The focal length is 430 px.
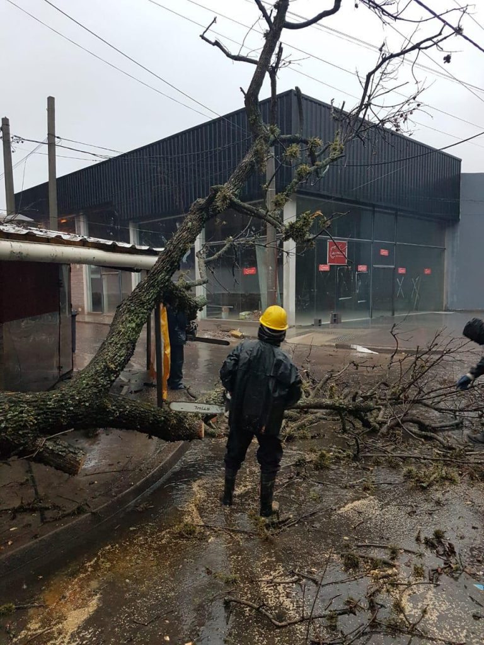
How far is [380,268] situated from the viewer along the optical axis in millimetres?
18938

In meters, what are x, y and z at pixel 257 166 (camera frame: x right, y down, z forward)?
(0.21, -2.11, 5.79)

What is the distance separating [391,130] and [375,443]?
18.4 ft

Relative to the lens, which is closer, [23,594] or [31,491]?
[23,594]

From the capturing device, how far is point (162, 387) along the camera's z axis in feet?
19.9

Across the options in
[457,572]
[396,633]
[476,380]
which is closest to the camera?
[396,633]

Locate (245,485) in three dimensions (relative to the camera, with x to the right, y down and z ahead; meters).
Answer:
(0.03, 1.52, 4.01)

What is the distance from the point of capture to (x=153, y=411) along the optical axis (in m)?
3.79

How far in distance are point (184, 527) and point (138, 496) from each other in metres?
0.77

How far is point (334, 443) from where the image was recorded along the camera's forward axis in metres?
5.07

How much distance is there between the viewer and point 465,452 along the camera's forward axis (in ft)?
14.5

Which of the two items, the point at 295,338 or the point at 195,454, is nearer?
the point at 195,454

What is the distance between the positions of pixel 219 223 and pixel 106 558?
6.52 m

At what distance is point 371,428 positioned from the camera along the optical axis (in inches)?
204

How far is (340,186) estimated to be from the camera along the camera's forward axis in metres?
16.2

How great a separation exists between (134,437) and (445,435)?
378cm

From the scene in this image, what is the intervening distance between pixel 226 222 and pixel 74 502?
13.9 m

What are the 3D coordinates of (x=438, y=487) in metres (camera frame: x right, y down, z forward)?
(1.80, 1.52, 3.93)

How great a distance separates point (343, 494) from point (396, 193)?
1749 centimetres

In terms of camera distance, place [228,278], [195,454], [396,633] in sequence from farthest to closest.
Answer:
[228,278] → [195,454] → [396,633]

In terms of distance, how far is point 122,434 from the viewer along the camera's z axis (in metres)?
5.31

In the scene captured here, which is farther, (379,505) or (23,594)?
(379,505)

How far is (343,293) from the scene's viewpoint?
1741 centimetres
